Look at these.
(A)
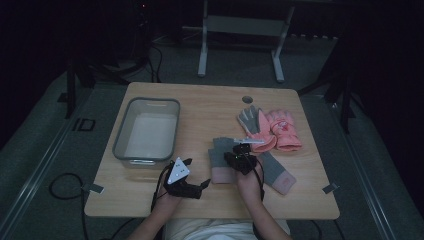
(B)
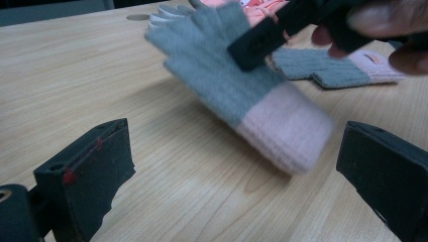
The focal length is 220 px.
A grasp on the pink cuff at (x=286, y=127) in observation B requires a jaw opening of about 5.5cm.
